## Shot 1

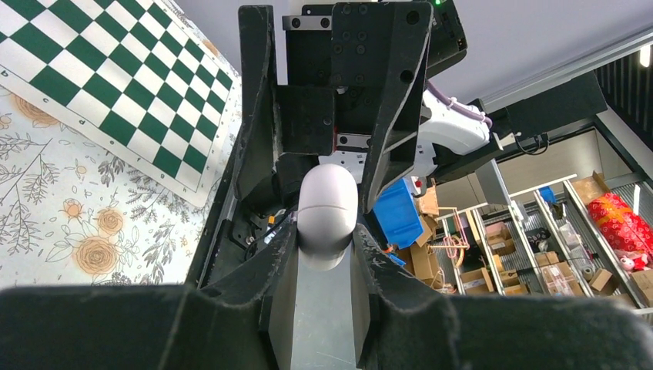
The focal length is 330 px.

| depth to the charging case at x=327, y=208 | 5 inches |
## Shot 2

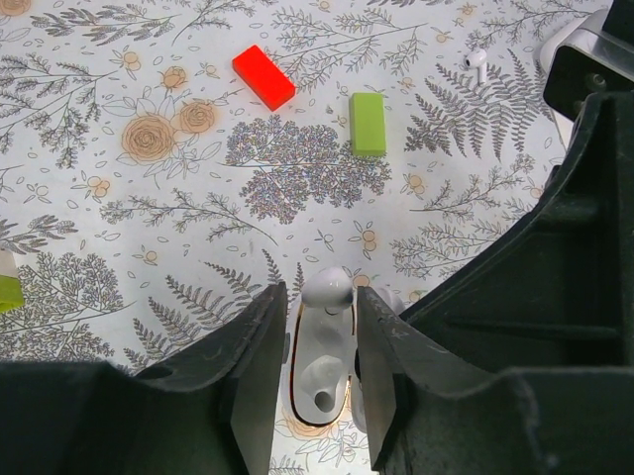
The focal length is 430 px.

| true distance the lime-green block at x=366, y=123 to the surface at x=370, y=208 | 3 inches |
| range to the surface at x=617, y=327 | 4 inches |
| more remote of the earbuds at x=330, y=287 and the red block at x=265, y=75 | the red block |
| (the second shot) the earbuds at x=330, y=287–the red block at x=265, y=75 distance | 10 inches |
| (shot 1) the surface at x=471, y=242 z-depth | 157 inches |
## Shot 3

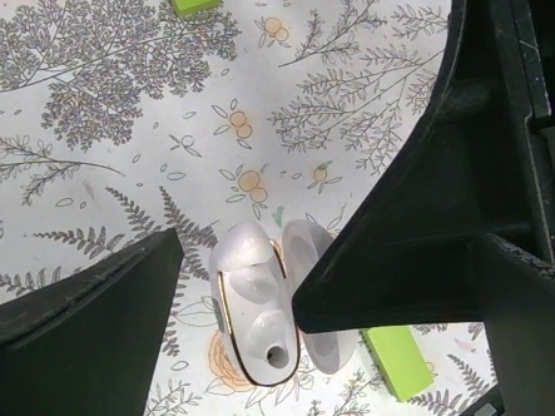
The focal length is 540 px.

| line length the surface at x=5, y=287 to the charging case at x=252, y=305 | 7 inches |
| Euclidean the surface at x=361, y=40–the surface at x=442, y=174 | 8 inches |
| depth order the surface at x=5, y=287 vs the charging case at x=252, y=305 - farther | the surface at x=5, y=287 |
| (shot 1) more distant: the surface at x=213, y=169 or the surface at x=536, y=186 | the surface at x=536, y=186 |
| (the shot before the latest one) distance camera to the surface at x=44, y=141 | 13 inches |
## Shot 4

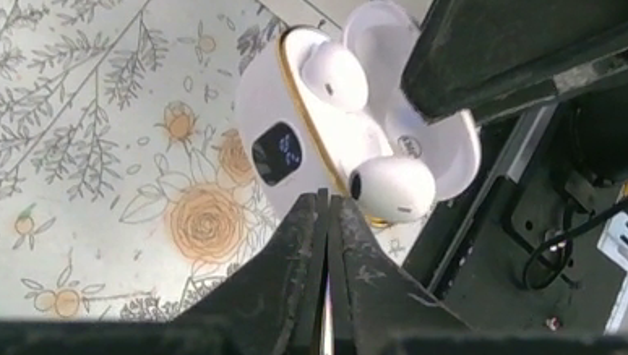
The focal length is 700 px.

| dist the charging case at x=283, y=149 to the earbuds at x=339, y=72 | 1 inch |
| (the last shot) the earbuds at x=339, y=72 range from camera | 6 inches |
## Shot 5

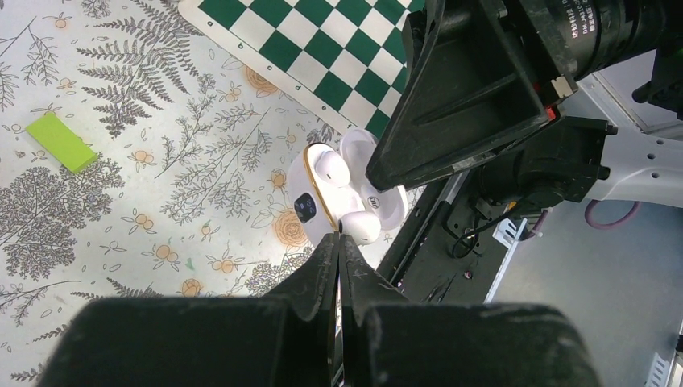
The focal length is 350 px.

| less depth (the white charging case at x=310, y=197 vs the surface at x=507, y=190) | the white charging case at x=310, y=197 |
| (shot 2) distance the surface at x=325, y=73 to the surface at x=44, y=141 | 9 inches |
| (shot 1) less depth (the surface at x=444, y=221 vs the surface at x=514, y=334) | the surface at x=514, y=334 |
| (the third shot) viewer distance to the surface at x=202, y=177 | 12 inches |
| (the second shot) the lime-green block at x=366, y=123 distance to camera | 13 inches |
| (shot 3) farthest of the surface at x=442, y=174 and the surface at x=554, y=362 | the surface at x=442, y=174 |
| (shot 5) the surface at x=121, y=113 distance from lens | 13 inches |
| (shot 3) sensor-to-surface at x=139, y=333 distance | 5 inches |
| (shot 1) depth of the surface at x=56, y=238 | 13 inches |
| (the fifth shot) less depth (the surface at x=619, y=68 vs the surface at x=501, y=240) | the surface at x=501, y=240 |
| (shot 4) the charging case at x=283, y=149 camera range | 7 inches |
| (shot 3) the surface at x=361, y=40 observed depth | 13 inches |
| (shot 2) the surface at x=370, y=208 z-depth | 13 inches |
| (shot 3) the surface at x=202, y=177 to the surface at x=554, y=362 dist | 10 inches |
